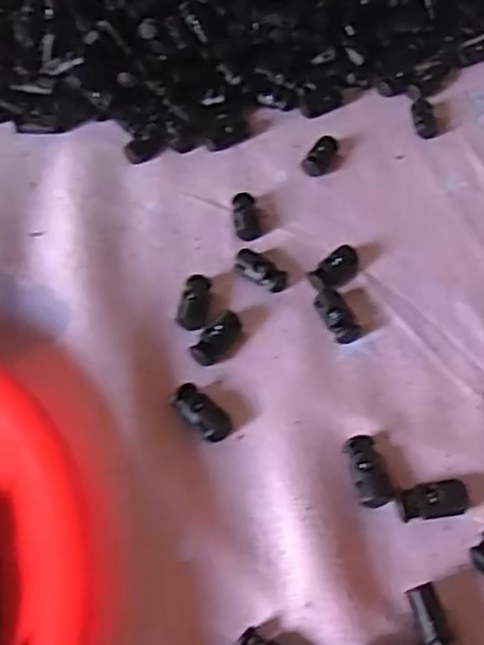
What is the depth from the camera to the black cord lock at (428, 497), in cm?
27.5
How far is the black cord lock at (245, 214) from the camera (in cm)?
37.5
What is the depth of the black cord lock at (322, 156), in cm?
41.0
